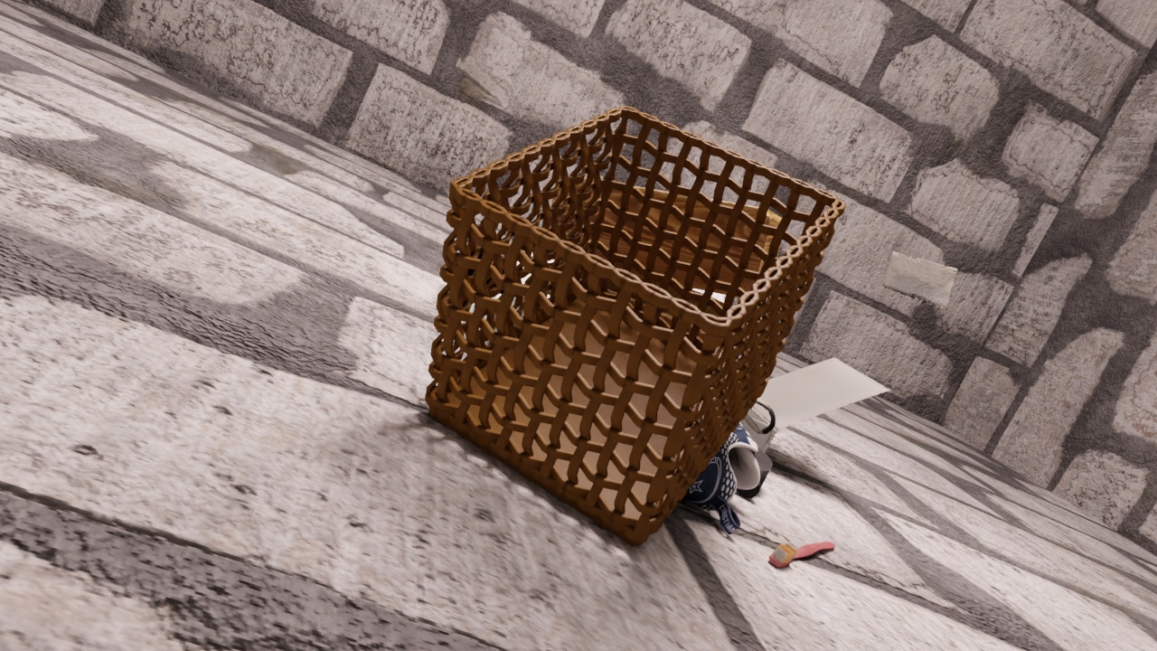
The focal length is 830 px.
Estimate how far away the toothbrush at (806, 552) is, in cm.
80.7
